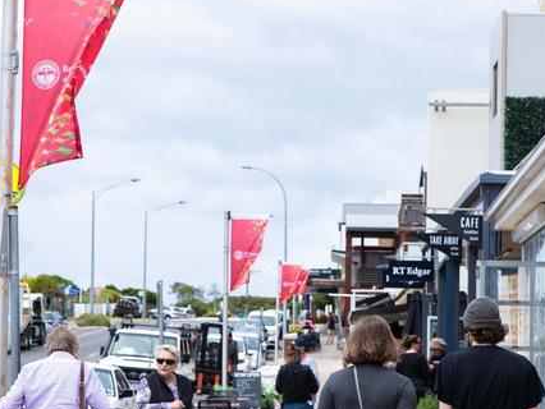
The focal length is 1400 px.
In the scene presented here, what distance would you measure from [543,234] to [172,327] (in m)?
28.6

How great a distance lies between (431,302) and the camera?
127 feet

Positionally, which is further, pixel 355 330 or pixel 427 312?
pixel 427 312

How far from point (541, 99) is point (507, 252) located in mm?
12186

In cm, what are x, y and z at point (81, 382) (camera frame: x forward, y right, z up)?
(932, -127, -119)

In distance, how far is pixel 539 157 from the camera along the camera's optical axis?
516 inches

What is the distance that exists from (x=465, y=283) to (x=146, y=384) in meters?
26.8

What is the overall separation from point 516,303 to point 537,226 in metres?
1.06

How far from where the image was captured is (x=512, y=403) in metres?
7.94

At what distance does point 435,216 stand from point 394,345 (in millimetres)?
16513

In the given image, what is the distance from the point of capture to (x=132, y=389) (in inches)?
995

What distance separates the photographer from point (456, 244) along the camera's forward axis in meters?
26.4

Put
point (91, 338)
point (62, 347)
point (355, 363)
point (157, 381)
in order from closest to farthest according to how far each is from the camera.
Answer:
point (355, 363) → point (62, 347) → point (157, 381) → point (91, 338)

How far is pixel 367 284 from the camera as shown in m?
73.8

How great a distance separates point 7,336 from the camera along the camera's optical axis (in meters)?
10.7

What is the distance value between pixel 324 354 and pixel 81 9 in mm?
54210

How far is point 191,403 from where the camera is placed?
11.7 m

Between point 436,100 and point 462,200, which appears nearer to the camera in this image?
point 462,200

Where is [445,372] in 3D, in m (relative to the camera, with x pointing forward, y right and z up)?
(8.09, 0.99, -0.96)

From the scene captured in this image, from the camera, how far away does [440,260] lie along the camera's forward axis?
3370 cm

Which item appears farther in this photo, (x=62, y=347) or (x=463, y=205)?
(x=463, y=205)

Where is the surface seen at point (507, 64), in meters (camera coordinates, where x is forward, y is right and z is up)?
(35.19, 5.83, 3.48)

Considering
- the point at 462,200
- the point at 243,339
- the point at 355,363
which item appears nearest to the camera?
the point at 355,363
